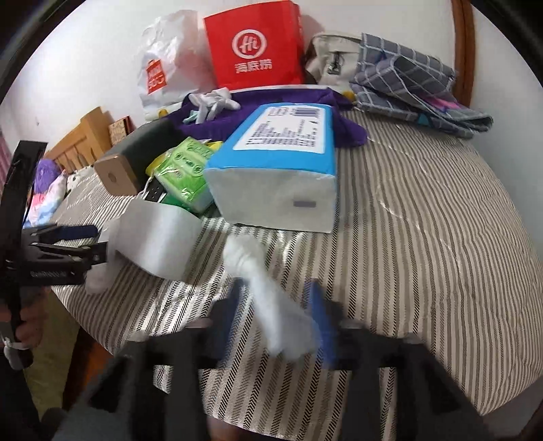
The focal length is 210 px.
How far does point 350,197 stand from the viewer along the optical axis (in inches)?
7.30

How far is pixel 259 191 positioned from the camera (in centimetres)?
13.8

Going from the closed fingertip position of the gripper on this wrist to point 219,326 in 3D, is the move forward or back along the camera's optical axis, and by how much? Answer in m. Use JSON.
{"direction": "back", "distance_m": 0.053}

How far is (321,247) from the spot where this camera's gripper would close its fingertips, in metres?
0.05

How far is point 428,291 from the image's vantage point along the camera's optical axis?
0.388ft

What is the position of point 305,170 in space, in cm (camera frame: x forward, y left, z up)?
(11.9, -1.8, 3.6)

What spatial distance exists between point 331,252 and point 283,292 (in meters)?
0.05

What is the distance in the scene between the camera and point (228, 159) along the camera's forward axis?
0.13m

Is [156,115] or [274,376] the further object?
[156,115]

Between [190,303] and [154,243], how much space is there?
5.0 cm

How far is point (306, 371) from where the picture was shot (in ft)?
0.33

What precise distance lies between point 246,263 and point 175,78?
0.57m

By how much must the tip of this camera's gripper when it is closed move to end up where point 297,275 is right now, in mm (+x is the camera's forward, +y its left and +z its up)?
(13, -14, 5)

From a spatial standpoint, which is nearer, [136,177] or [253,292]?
[253,292]

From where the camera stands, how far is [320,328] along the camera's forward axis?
0.267 ft

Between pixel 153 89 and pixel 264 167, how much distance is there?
0.59 meters

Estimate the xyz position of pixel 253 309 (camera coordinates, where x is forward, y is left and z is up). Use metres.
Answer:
(0.130, 0.015, -0.051)

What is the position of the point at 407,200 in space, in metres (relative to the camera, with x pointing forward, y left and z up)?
(0.179, -0.131, 0.031)

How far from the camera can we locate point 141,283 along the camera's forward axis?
0.15 metres

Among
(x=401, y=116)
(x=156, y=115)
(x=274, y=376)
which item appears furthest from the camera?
(x=156, y=115)

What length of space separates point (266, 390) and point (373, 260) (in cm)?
11.5

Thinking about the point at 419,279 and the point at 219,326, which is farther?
the point at 419,279

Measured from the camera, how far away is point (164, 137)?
254 mm

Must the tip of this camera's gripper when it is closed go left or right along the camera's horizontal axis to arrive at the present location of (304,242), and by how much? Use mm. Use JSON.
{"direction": "right", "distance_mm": 20}

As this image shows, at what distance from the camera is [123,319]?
12.6cm

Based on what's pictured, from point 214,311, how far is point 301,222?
0.301ft

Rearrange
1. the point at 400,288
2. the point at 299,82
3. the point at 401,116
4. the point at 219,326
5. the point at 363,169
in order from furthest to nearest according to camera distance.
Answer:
the point at 299,82, the point at 401,116, the point at 363,169, the point at 400,288, the point at 219,326
